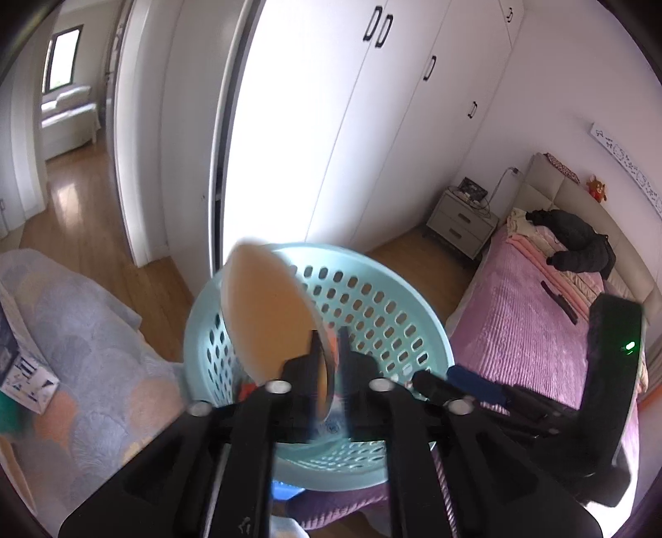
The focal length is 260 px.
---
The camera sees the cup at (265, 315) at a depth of 128 millimetres.
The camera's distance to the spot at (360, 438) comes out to 68 millimetres.
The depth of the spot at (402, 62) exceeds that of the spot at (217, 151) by 133 millimetres.
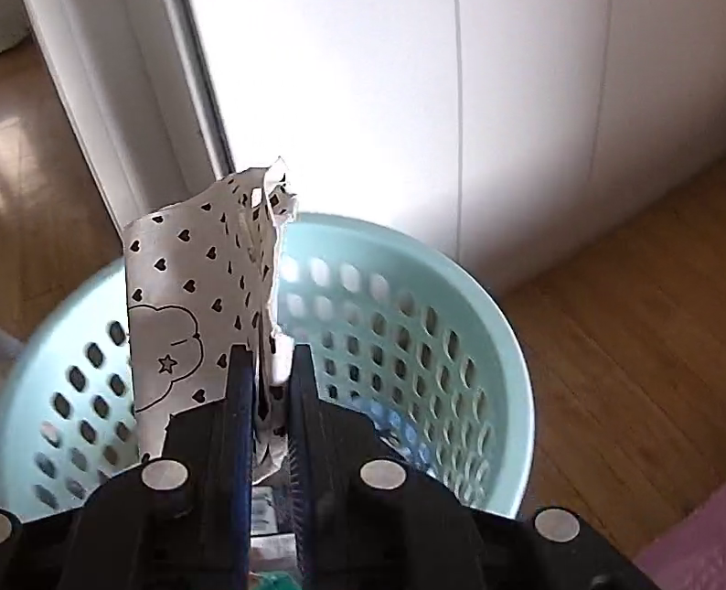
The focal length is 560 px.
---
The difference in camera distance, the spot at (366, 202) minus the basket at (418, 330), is 471 millimetres.
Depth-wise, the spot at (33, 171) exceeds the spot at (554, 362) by 775 millimetres.
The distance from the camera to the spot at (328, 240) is 334 millimetres.
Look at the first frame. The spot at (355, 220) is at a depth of 1126 millimetres.
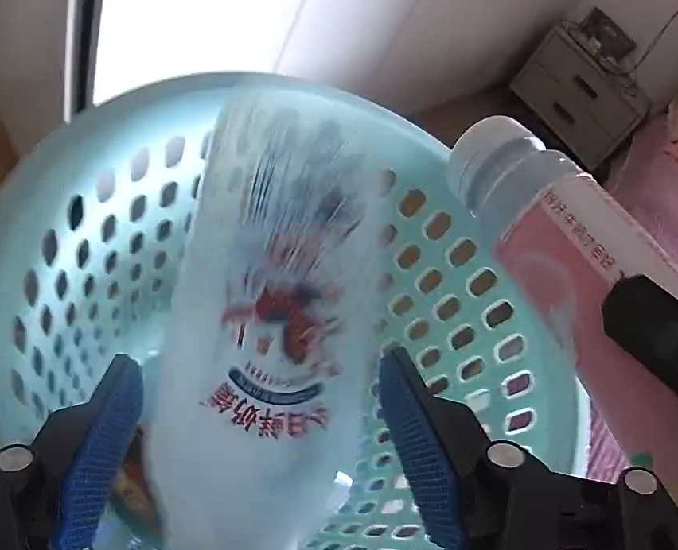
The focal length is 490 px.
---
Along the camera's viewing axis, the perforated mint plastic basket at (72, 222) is 163 millimetres out.
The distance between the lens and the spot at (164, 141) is 193 millimetres.
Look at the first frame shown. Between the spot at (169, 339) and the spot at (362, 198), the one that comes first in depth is the spot at (169, 339).
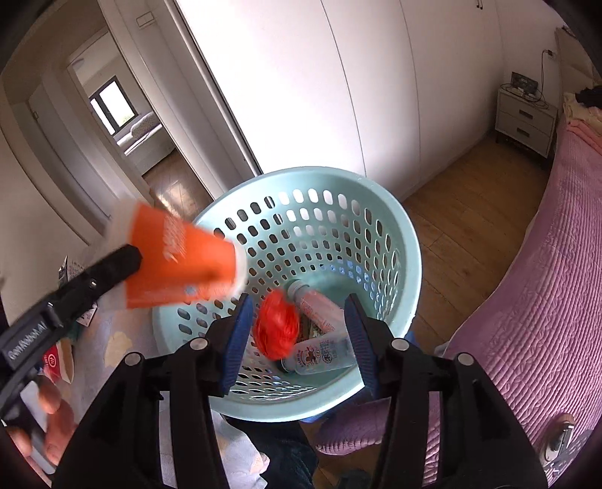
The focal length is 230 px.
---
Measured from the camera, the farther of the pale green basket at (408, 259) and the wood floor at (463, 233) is the wood floor.
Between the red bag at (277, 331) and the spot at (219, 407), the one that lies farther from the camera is the red bag at (277, 331).
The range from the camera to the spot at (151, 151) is 2853 millimetres.
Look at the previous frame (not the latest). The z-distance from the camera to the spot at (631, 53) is 1664 millimetres.
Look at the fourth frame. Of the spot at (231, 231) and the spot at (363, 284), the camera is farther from the spot at (363, 284).
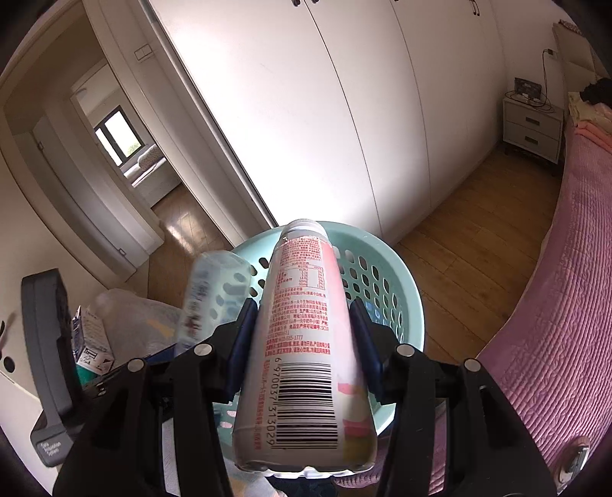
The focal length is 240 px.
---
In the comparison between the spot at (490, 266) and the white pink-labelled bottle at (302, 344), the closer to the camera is the white pink-labelled bottle at (302, 344).
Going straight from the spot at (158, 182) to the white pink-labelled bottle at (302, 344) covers 3881 millimetres.
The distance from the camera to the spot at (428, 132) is 801 millimetres.
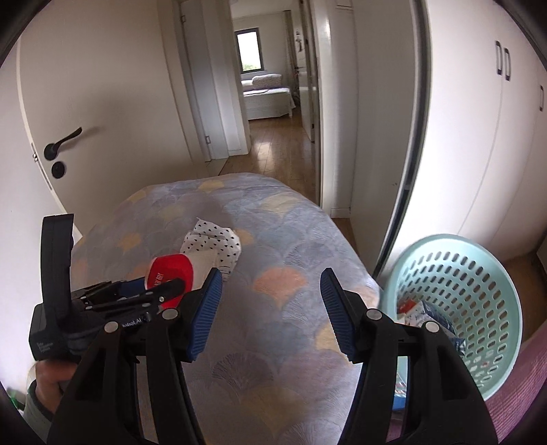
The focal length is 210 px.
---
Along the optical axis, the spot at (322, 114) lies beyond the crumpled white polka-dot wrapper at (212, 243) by 689 millimetres.
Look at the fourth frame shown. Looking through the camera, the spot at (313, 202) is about 293 millimetres away.
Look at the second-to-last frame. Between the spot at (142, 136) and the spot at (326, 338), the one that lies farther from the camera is the spot at (142, 136).
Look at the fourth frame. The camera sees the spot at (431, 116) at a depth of 816 millimetres.
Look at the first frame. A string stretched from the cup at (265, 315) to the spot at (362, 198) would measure 981 millimetres.
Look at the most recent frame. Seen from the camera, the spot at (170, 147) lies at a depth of 962 millimetres.
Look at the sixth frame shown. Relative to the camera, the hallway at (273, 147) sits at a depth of 2486 millimetres.
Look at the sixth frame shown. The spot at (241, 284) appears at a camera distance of 230 millimetres.
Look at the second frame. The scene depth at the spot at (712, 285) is 1162 millimetres.
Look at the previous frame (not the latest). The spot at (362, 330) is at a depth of 90 millimetres.
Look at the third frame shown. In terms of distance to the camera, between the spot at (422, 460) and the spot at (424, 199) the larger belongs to the spot at (424, 199).
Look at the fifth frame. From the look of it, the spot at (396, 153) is 769 millimetres from the camera.
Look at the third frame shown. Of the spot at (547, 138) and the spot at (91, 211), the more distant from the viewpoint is the spot at (547, 138).
